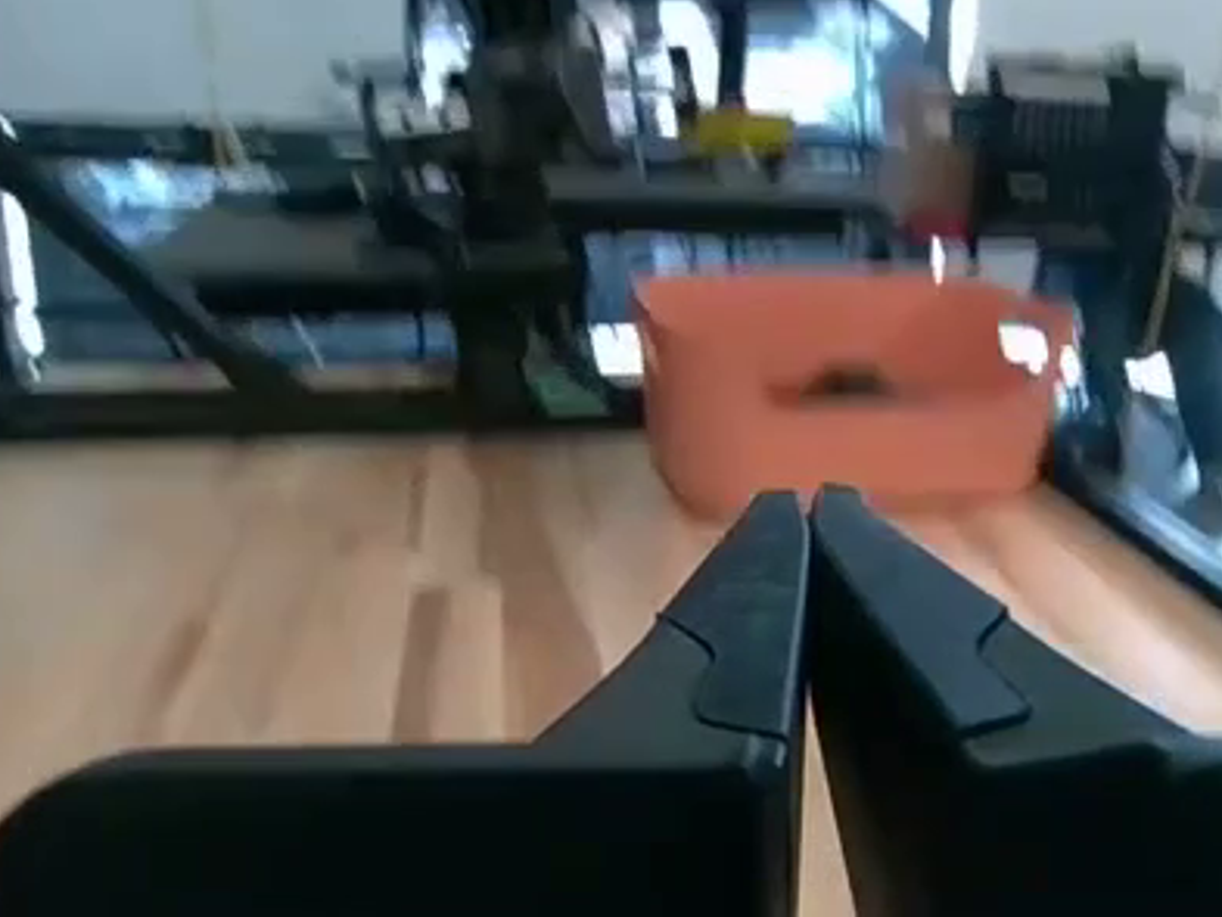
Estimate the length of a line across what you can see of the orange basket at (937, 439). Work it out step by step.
Physical size ≈ 25.0 cm
Edges: (645, 398), (1055, 380)
Size in pixels = √((1055 - 645)² + (398 - 380)²) = 410 px
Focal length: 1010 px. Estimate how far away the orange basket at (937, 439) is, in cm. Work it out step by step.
Distance from the camera = focal length × physical size / size in pixels = 1010 × 25.0 / 410 = 61.6 cm
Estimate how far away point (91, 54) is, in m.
2.880
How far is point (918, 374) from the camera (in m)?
0.777
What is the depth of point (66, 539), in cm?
54.3
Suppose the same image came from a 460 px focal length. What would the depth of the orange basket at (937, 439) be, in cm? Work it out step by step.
Distance from the camera = focal length × physical size / size in pixels = 460 × 25.0 / 410 = 28.0 cm
